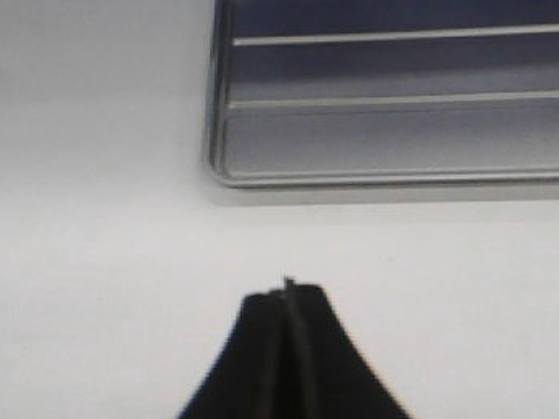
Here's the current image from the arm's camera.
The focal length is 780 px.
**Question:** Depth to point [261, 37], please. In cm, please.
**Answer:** 40.9 cm

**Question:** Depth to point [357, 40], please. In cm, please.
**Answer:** 40.1 cm

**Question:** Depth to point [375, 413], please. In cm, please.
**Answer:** 8.3 cm

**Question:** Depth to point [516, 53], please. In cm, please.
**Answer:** 38.4 cm

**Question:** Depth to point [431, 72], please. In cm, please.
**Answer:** 38.5 cm

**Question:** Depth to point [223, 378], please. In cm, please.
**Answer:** 9.0 cm

